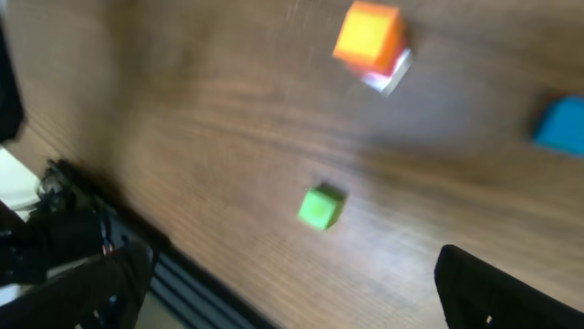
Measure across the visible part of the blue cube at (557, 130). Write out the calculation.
Physical span ≈ 3.1 cm
Edge pixels: (557, 99), (557, 152)
Span in the image = 152 - 99 = 53 px
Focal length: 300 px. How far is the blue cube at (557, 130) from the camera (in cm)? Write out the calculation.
Distance from the camera = focal length · physical span / span in the image = 300 · 3.1 / 53 = 17.5 cm
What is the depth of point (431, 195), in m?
0.224
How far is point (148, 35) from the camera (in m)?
0.354
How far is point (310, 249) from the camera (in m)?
0.271
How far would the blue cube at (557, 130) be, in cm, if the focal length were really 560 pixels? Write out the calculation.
Distance from the camera = focal length · physical span / span in the image = 560 · 3.1 / 53 = 32.8 cm
